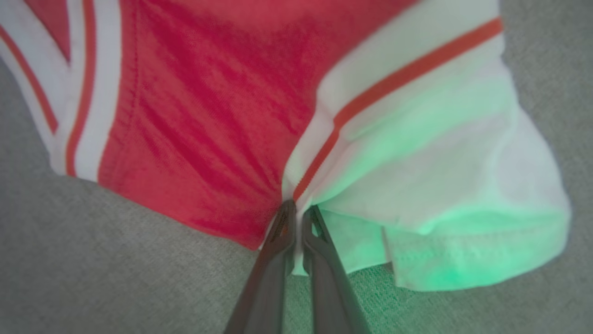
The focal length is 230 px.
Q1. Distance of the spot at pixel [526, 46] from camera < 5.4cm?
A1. no

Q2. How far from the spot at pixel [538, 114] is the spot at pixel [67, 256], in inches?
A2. Roughly 8.5in in a straight line.

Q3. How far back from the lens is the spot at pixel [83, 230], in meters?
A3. The depth is 0.092m.

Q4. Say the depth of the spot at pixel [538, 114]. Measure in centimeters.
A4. Estimated at 10.0cm.

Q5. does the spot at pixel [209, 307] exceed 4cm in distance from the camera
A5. yes

